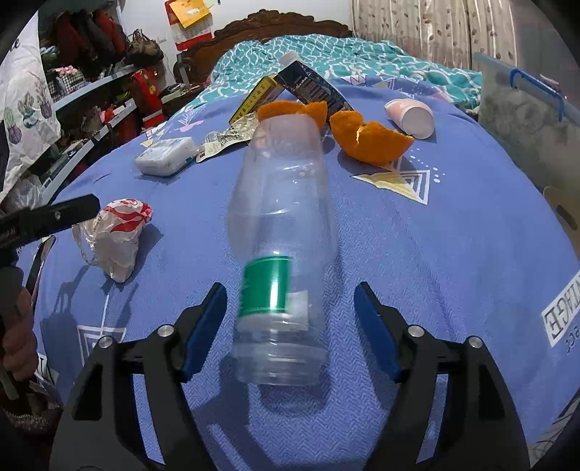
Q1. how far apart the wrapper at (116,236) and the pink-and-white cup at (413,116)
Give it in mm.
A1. 376 mm

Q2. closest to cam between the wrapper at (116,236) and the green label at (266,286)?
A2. The green label

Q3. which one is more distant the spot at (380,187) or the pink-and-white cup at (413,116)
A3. The pink-and-white cup at (413,116)

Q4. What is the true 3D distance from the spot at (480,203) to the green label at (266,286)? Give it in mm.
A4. 225 mm

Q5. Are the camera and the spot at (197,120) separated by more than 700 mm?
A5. No

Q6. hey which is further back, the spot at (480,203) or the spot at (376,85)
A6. The spot at (376,85)

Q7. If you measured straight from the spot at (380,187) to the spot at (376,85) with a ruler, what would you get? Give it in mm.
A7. 440 mm

